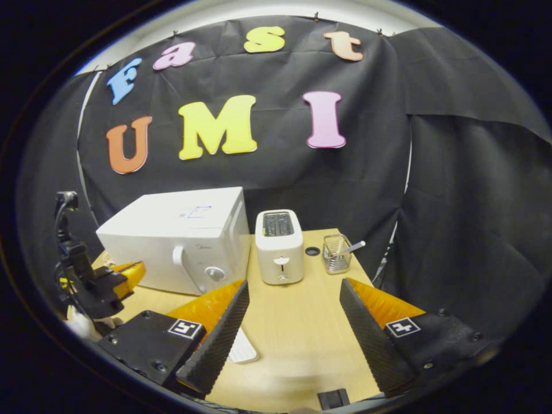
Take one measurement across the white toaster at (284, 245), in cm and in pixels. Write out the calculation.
True span ≈ 11.7 cm
Opposite edges: (256, 249), (302, 244)
Span in the image = √((302 − 256)² + (249 − 244)²) = 46 px
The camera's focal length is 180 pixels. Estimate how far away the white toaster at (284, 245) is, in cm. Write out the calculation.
Distance from the camera = focal length × true span / span in the image = 180 × 11.7 / 46 = 45.8 cm
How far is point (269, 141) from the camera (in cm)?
74.9
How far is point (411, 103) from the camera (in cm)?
59.3
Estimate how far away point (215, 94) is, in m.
0.629
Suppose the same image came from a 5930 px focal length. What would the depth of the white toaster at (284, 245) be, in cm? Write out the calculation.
Distance from the camera = focal length × true span / span in the image = 5930 × 11.7 / 46 = 1508.3 cm
